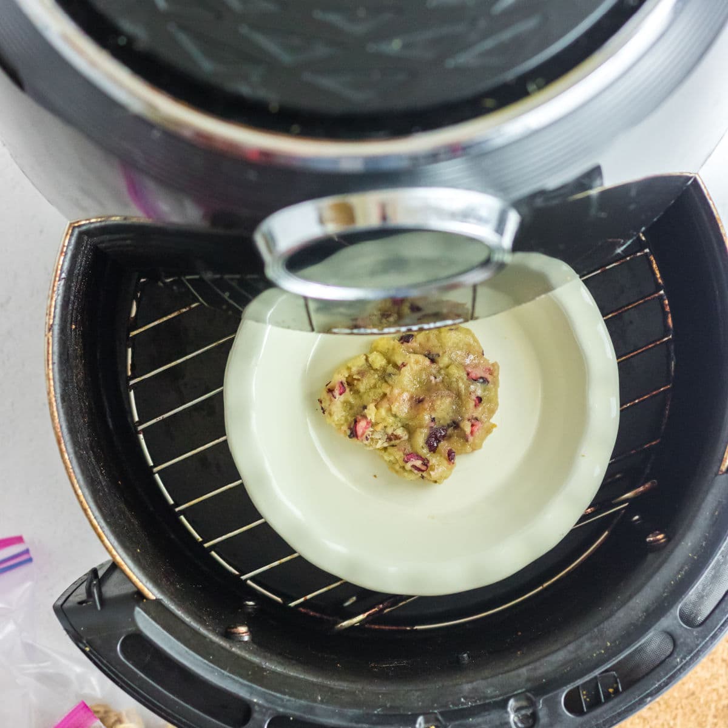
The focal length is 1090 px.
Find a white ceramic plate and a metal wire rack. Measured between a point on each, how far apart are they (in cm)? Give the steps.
White ceramic plate: at (480, 485), depth ≈ 41.0 cm
Metal wire rack: at (218, 495), depth ≈ 42.3 cm
Difference across the image ≈ 10.0 cm
Depth difference = 42.3 - 41.0 = 1.3 cm
Total distance = √(difference across the image² + depth difference²) = √(10.0² + 1.3²) = 10.1 cm
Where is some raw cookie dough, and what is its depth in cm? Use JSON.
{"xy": [417, 400], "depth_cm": 39.6}
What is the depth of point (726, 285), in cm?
37.6
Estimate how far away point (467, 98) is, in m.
0.254
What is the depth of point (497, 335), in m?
0.422
